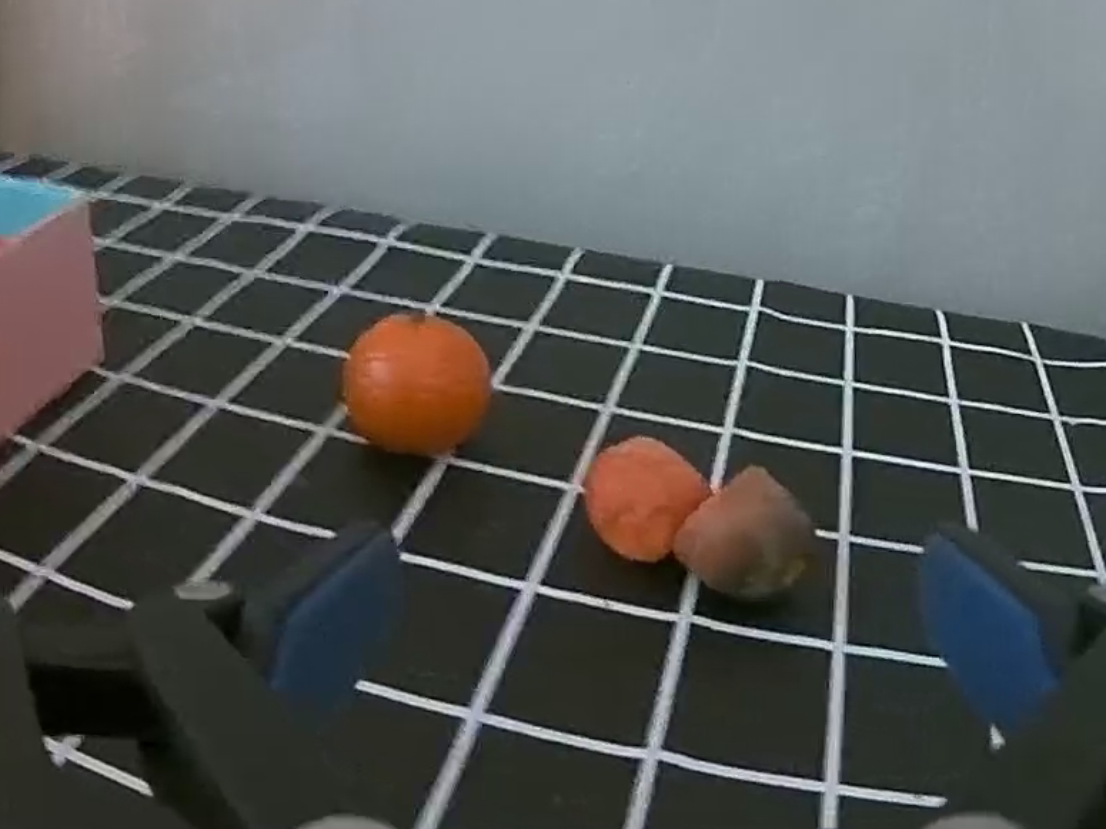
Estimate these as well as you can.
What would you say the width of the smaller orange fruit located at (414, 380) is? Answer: 4.1 centimeters.
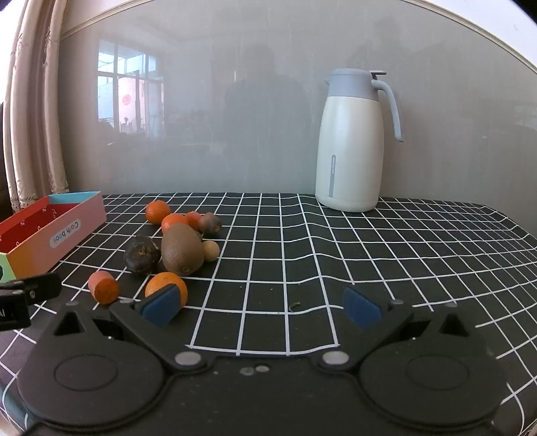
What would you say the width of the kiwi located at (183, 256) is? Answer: 4.5 centimeters.
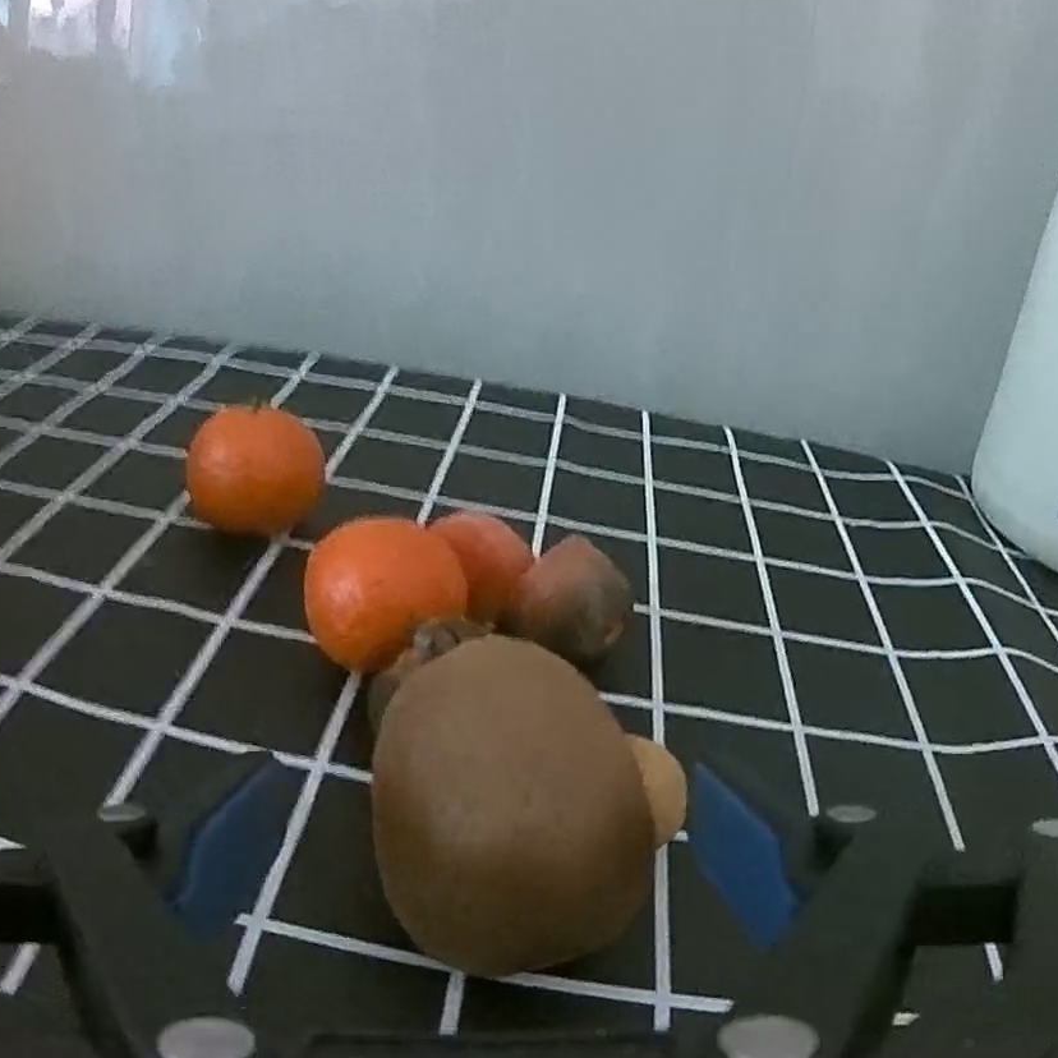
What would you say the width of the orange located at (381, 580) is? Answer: 3.8 centimeters.
